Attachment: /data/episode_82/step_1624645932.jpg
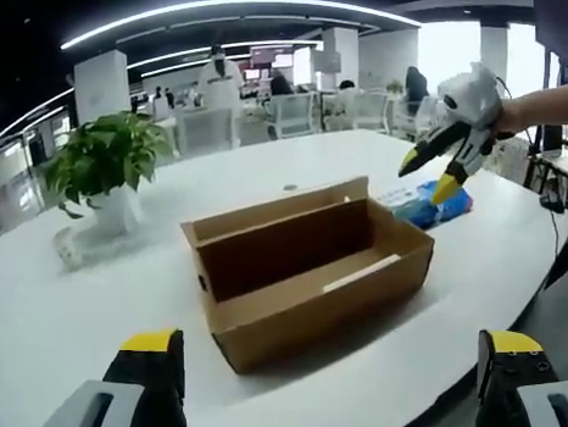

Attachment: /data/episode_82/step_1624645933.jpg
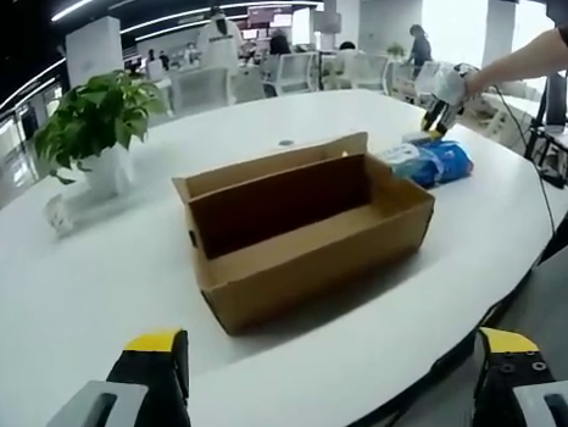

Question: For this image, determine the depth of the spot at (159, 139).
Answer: approximately 85.4 cm

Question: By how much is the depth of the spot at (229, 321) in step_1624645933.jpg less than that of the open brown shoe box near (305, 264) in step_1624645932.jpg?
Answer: 15.9 cm

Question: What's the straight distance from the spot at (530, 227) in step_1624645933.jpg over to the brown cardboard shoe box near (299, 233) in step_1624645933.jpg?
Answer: approximately 45.5 cm

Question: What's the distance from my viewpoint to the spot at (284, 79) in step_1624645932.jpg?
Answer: approximately 276.5 cm

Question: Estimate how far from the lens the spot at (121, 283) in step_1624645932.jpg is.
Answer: approximately 42.3 cm

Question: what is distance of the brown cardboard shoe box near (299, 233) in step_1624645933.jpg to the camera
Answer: approximately 39.0 cm

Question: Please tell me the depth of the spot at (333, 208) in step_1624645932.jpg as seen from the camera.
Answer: approximately 40.2 cm

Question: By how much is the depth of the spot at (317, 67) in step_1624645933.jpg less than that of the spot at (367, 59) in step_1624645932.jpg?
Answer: 247.3 cm

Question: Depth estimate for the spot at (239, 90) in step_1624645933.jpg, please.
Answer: approximately 278.6 cm

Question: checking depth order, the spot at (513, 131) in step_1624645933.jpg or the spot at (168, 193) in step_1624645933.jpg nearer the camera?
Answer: the spot at (168, 193) in step_1624645933.jpg

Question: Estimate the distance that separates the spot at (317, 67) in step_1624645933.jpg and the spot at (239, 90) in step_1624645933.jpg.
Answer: approximately 148.4 cm

